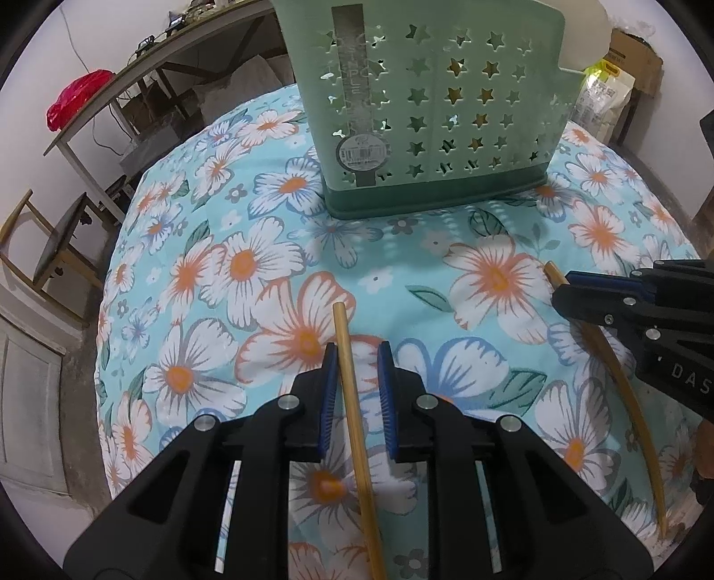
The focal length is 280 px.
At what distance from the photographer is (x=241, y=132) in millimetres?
235

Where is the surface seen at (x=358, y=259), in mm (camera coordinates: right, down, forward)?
(0, -13, 152)

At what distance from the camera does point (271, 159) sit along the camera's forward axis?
0.203m

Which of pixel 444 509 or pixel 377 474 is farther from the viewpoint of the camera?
pixel 377 474

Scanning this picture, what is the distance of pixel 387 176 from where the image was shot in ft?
0.488

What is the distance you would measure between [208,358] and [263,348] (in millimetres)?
33

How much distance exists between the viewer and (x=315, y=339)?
0.418 feet

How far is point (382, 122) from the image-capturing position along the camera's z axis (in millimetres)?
116

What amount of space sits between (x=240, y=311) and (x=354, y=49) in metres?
0.137

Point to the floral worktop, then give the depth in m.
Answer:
(490,276), 0.133 m

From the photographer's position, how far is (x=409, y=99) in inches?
4.12

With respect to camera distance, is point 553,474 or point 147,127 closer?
point 553,474

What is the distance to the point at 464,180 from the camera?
0.510ft

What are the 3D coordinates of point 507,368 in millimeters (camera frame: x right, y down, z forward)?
(68, 39, 109)

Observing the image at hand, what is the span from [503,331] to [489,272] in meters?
0.033

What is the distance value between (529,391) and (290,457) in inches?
4.10

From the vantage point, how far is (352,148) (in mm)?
130

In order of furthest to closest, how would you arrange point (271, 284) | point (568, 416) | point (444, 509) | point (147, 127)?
point (147, 127), point (271, 284), point (568, 416), point (444, 509)
